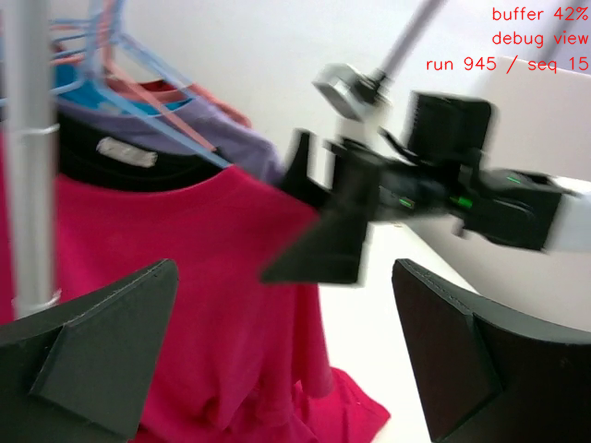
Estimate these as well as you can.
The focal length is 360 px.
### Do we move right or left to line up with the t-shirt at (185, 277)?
Left

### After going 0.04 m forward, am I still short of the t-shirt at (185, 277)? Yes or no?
Yes

